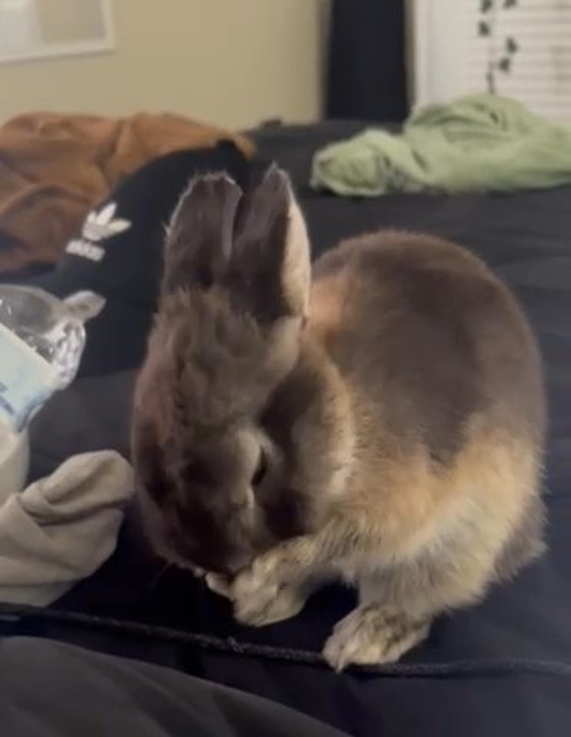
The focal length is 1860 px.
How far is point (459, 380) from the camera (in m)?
0.903
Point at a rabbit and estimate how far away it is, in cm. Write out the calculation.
Position in the image: (336, 421)
Edge pixels: (184, 195), (465, 605)
Apparent size = √((465 - 184)² + (605 - 195)²) = 497 px
Real size ≈ 23.0 cm
Distance from the camera = focal length · real size / apparent size = 1860 · 23.0 / 497 = 86.1 cm
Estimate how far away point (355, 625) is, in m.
0.902
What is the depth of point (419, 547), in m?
0.898
